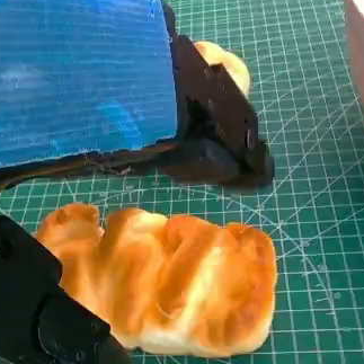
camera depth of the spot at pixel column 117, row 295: 17.2cm.
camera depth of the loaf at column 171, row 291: 16.9cm.
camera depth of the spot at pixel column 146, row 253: 17.8cm.
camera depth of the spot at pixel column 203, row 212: 24.1cm.
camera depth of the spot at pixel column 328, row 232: 22.3cm.
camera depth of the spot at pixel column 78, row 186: 26.5cm.
